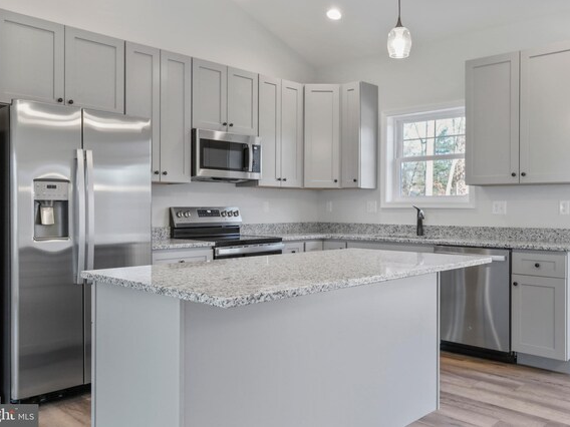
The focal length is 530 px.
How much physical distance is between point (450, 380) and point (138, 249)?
2181mm

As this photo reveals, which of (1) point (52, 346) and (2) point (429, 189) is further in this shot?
(2) point (429, 189)

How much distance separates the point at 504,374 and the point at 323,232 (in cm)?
243

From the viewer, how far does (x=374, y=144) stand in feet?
16.7

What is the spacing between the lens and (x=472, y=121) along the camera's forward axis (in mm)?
4103

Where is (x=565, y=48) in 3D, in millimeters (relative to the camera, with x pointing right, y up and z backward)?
(1951, 1148, -3672)

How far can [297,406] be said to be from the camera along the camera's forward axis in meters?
1.93

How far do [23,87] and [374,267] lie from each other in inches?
95.8

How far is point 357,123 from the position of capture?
4.91 m

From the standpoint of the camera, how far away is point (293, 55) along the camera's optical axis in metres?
5.39

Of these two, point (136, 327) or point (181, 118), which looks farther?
point (181, 118)

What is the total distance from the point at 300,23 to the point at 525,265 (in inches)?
114

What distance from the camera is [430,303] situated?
2603 millimetres

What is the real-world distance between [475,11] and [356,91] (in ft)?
3.97

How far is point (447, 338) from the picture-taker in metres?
4.06

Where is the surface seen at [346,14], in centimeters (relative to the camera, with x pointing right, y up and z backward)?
(54, 173, -461)

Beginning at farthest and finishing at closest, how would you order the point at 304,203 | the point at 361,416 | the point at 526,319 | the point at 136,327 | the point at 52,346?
the point at 304,203, the point at 526,319, the point at 52,346, the point at 361,416, the point at 136,327

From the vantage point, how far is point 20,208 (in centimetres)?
288

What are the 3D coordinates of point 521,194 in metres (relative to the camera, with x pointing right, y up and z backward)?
(1.87, 0.15, -4.17)

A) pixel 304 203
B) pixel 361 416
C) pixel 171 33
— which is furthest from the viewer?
pixel 304 203

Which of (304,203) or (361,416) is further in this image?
(304,203)

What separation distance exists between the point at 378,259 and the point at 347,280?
74 cm

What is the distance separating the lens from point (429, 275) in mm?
2576
